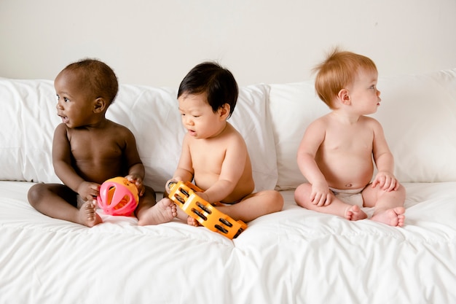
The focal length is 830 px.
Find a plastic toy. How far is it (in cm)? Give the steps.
Position in the image: (204, 210)
Endpoints: (168, 185), (238, 235)
Size in the image = √((238 - 168)² + (235 - 185)²) = 86 px
Physical size ≈ 20.0 cm
Depth = focal length × physical size / size in the image = 830 × 20.0 / 86 = 193.0 cm
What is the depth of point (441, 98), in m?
2.39
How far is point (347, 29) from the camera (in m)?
2.69
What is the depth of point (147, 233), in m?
1.86
